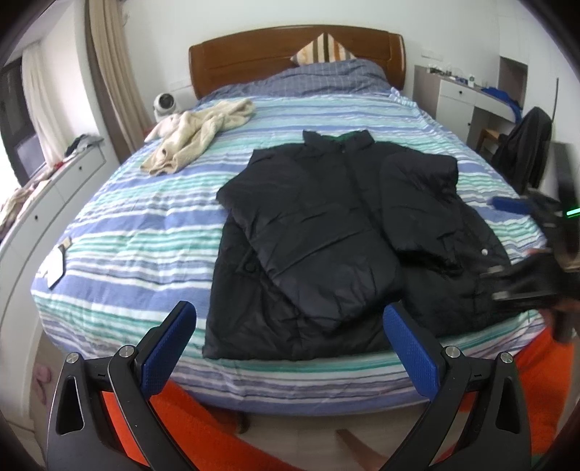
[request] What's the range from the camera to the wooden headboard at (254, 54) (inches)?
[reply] The image puts the wooden headboard at (254, 54) at a depth of 51.3 in.
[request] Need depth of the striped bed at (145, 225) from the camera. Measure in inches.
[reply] The estimated depth of the striped bed at (145, 225) from the camera is 17.1 in.
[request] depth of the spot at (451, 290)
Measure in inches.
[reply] From where the picture was taken, the spot at (451, 290) is about 8.8 in away.
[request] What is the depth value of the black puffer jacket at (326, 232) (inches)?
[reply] Looking through the camera, the black puffer jacket at (326, 232) is about 11.3 in away.
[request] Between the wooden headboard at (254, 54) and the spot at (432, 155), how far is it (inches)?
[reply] The real-world distance between the spot at (432, 155) and the wooden headboard at (254, 54) is approximately 66.7 in.
